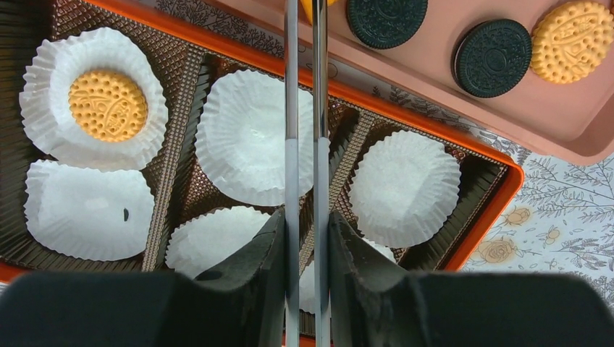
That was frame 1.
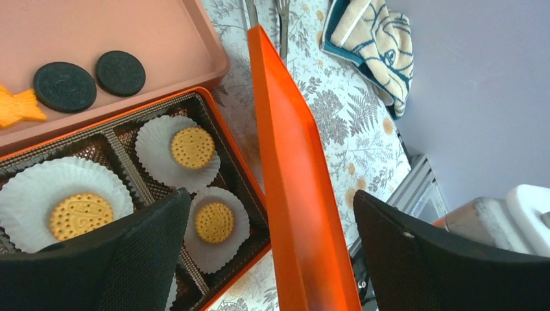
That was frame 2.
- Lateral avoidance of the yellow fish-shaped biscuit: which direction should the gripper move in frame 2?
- Right.
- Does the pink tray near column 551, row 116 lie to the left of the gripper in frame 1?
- Nope.
